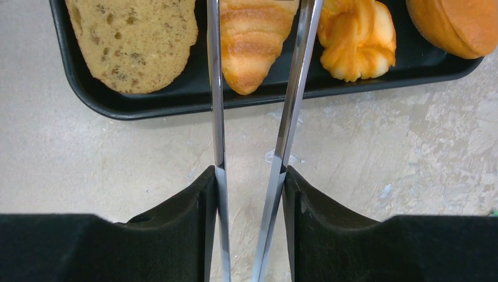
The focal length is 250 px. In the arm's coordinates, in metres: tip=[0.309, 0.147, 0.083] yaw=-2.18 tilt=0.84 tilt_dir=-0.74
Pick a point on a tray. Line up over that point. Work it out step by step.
Tray: pixel (426, 64)
Where the gripper would land: (240, 157)
Offset right in the picture ≈ 0.177 m
Offset up in the picture ≈ 0.084 m
Picture right, in the arm's axes = (cos(yaw), sin(yaw)) = (cos(-2.18), sin(-2.18)) = (-0.572, -0.820)
Picture up, in the arm's axes = (-sin(yaw), cos(yaw)) = (0.820, -0.572)
Move = offset right · picture right + offset up · picture up = 0.177 · (-0.572, -0.820) + 0.084 · (0.820, -0.572) = (-0.032, -0.193) m
New position = tip + move = (0.309, 0.147) + (-0.032, -0.193) = (0.277, -0.046) m
Length of the move = √((-0.032)² + (-0.193)²) = 0.196 m
Lined up to begin with (within 0.02 m)? 0.196 ≥ 0.02, so no
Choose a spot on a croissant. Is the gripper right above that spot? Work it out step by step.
Croissant: pixel (357, 32)
Where the gripper would land: (240, 157)
Offset right in the picture ≈ 0.090 m
Offset up in the picture ≈ 0.100 m
Picture right, in the arm's axes = (cos(yaw), sin(yaw)) = (cos(-2.18), sin(-2.18)) = (-0.572, -0.820)
Picture up, in the arm's axes = (-sin(yaw), cos(yaw)) = (0.820, -0.572)
Move = offset right · picture right + offset up · picture up = 0.090 · (-0.572, -0.820) + 0.100 · (0.820, -0.572) = (0.031, -0.131) m
New position = tip + move = (0.309, 0.147) + (0.031, -0.131) = (0.340, 0.016) m
Length of the move = √(0.031² + (-0.131)²) = 0.135 m
Lined up (within 0.02 m)? 0.135 ≥ 0.02, so no
